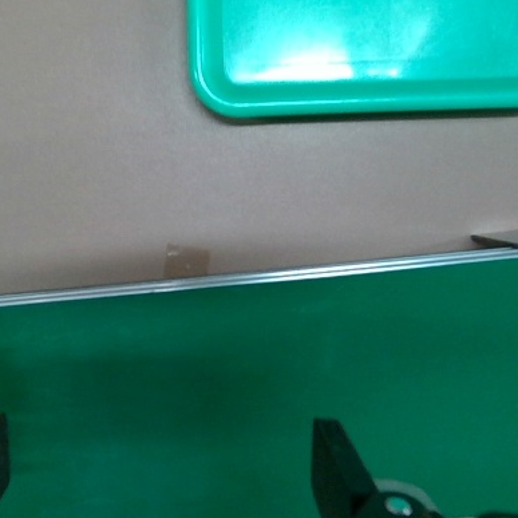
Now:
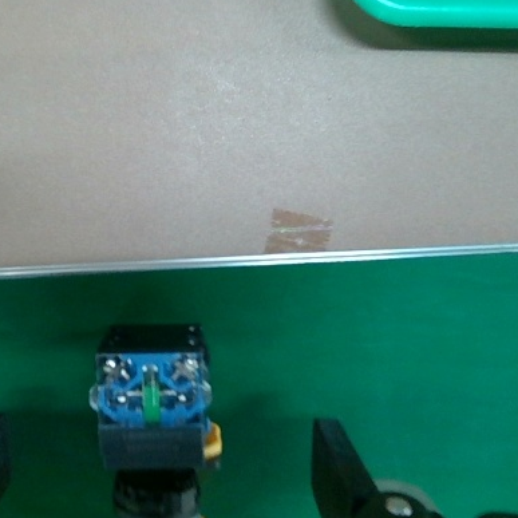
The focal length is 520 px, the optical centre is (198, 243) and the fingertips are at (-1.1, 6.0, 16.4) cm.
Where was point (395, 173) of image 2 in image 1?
[254, 214]
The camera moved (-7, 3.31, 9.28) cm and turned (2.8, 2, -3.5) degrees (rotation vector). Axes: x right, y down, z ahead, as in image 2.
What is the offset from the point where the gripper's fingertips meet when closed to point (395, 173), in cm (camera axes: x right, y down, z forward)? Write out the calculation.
Same point in image 1: (254, 214)
Lens distortion: small
Without the rotation = (254, 214) rotated by (-2.8, -2, 3.5) degrees = (237, 242)
Disparity in x = 237 - 395 = -158 px
Pixels from centre = 237 - 198 = 39 px
Depth = (focal length * move right - pixels from centre * move ahead) / disparity = (520 * (-7) - 39 * 9.28) / (-158) = (-3640 - 361.92) / (-158) = -4001.92 / (-158) = 25.3 cm
Right of the camera = (x - centre x) * depth / focal length = (395 - 198) * 25.3 / 520 = 9.6 cm
Down from the camera = (y - centre y) * depth / focal length = (173 - 243) * 25.3 / 520 = -3.4 cm
Offset = (right, down, depth) - fingertips = (9.6, -3.4, 25.3) - (-1.1, 6.0, 16.4) = (10.7, -9.4, 8.9) cm
Between the fingers? no
